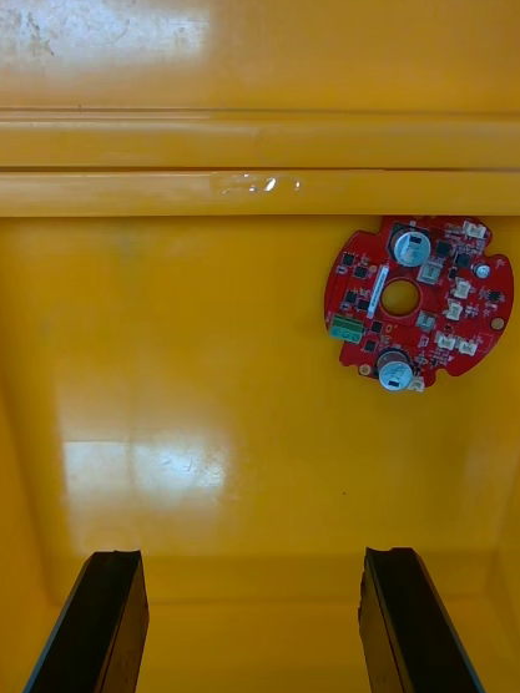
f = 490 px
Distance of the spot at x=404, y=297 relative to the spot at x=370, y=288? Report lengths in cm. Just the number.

1.8

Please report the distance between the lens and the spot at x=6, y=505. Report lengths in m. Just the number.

0.281

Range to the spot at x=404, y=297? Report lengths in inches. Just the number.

9.7

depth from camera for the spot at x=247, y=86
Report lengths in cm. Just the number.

21.2

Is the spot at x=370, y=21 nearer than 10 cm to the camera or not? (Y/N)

N

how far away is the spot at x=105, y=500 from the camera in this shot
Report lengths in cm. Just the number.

30.2

